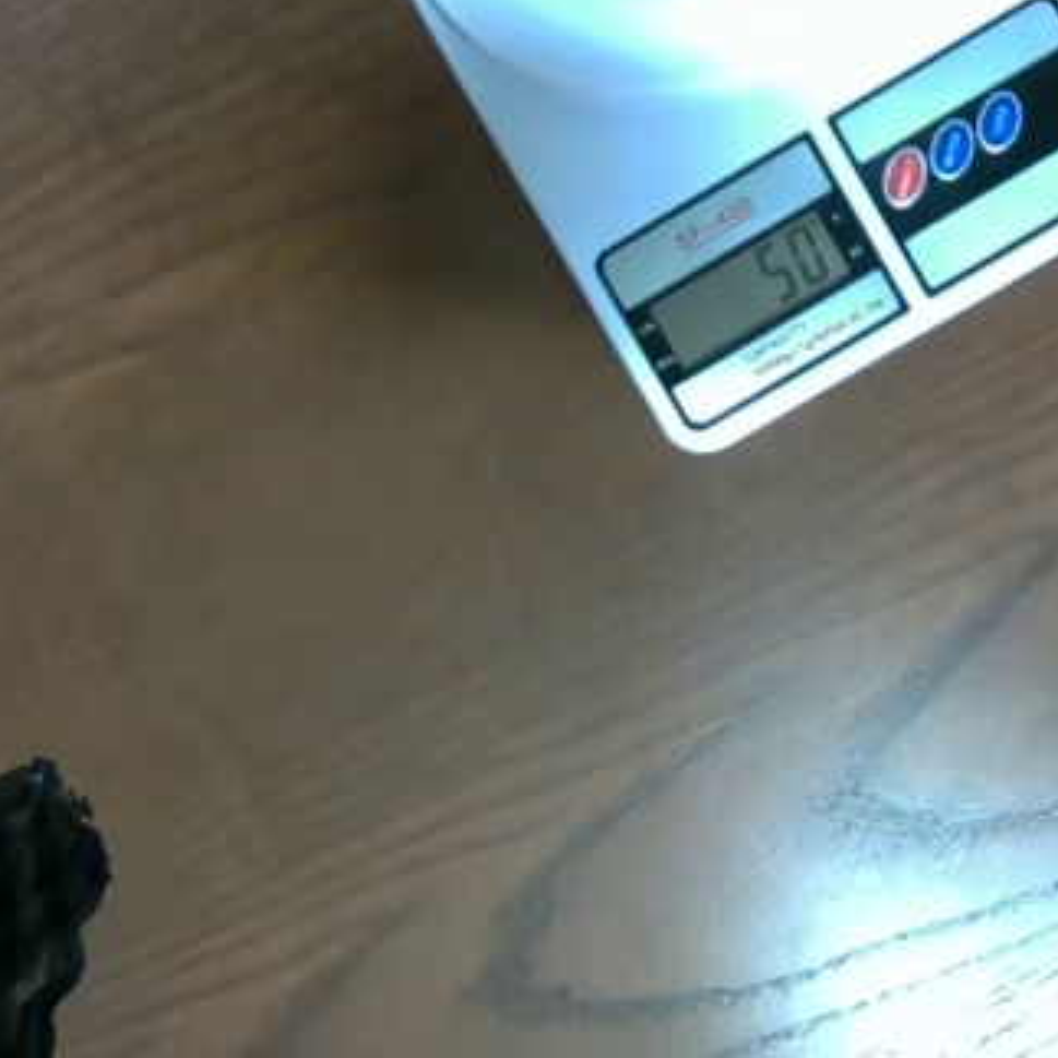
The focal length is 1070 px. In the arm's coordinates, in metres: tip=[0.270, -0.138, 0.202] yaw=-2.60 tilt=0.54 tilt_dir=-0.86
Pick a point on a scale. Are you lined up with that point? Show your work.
Scale: at (800, 93)
Spot straight below the gripper: (667, 644)
Gap right in the image: about 0.036 m
Gap up in the image: about 0.147 m
Image right, in the arm's axes = (cos(yaw), sin(yaw)) = (cos(-2.60), sin(-2.60)) = (-0.857, -0.516)
Image up, in the arm's axes = (-sin(yaw), cos(yaw)) = (0.516, -0.857)
Move = gap right * image right + gap up * image up = 0.036 * (-0.857, -0.516) + 0.147 * (0.516, -0.857) = (0.045, -0.145) m
Goal = tip + move = (0.270, -0.138) + (0.045, -0.145) = (0.315, -0.283) m
Distance to move = sqrt(0.045^2 + (-0.145)^2) = 0.152 m
Lined up (within 0.02 m)? 0.152 >= 0.02, so no
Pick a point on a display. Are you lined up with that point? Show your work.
Display: at (784, 270)
Spot straight below the gripper: (667, 644)
Gap right in the image: about 0.032 m
Gap up in the image: about 0.101 m
Image right, in the arm's axes = (cos(yaw), sin(yaw)) = (cos(-2.60), sin(-2.60)) = (-0.857, -0.516)
Image up, in the arm's axes = (-sin(yaw), cos(yaw)) = (0.516, -0.857)
Move = gap right * image right + gap up * image up = 0.032 * (-0.857, -0.516) + 0.101 * (0.516, -0.857) = (0.025, -0.103) m
Goal = tip + move = (0.270, -0.138) + (0.025, -0.103) = (0.295, -0.241) m
Distance to move = sqrt(0.025^2 + (-0.103)^2) = 0.106 m
Lined up (within 0.02 m)? 0.106 >= 0.02, so no
